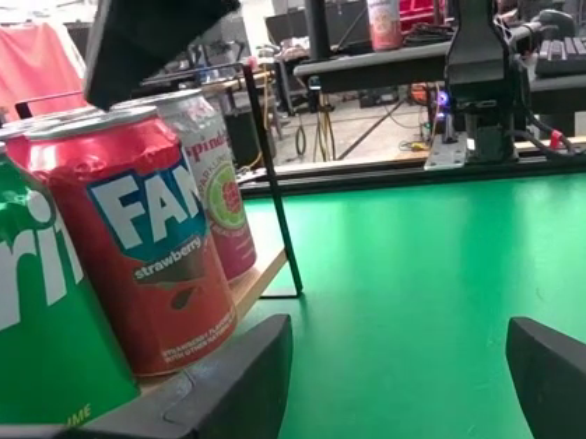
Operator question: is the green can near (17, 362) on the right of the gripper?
no
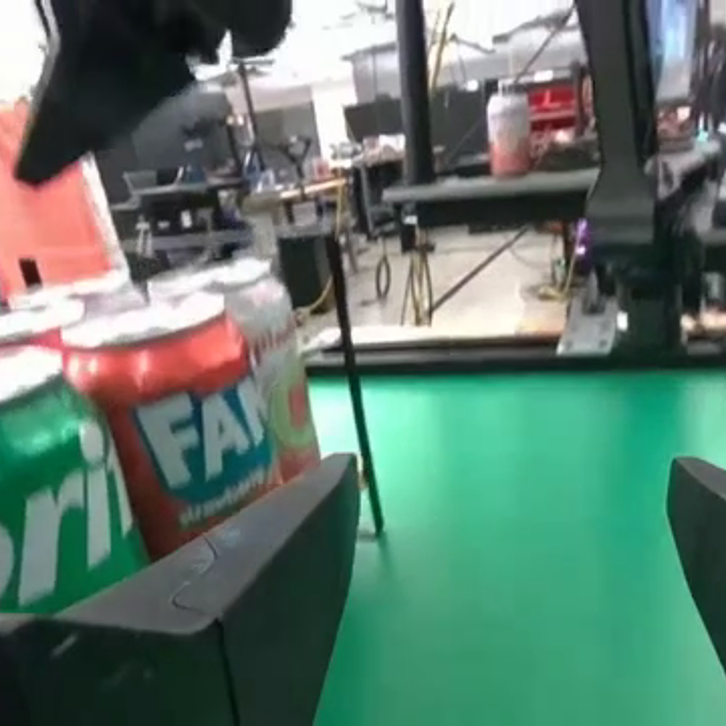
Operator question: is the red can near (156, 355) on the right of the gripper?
no
